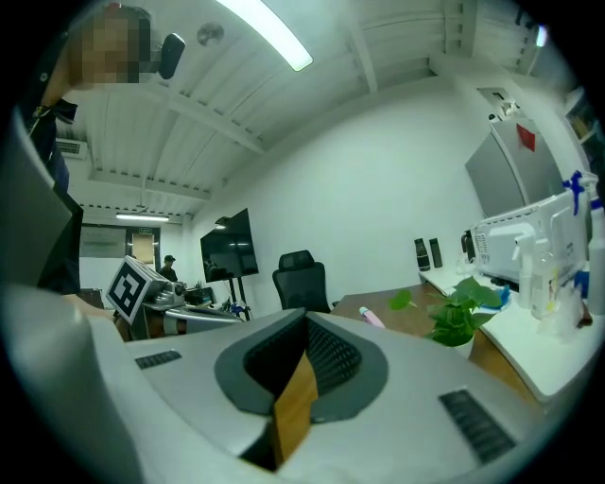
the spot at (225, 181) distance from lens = 8 ft
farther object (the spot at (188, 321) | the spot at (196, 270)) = the spot at (196, 270)
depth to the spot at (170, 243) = 10 ft
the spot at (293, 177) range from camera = 5 ft
